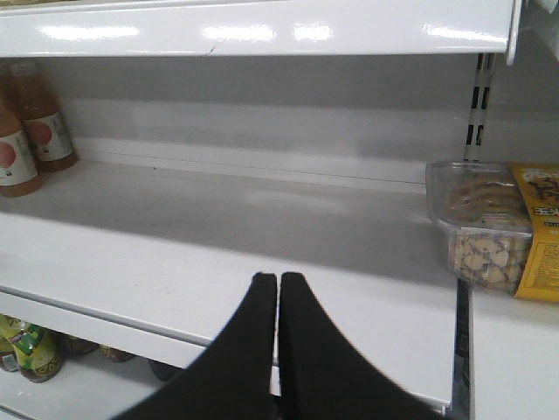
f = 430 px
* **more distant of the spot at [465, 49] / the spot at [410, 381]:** spot at [410, 381]
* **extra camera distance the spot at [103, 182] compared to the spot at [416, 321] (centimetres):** 36.1
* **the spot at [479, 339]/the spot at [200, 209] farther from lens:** spot at [200, 209]
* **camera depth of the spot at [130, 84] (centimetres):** 75.1
